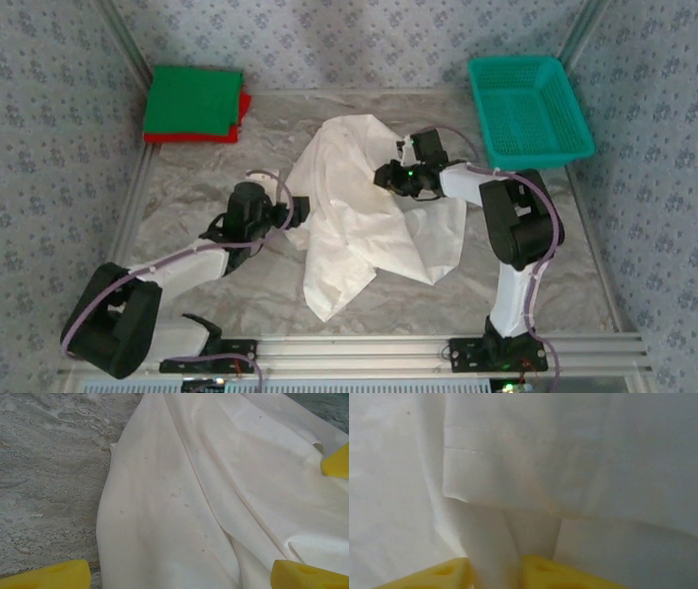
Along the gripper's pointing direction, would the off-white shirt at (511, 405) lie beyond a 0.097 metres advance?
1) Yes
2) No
2)
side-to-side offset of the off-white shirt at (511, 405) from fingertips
Right by 0.008 metres.
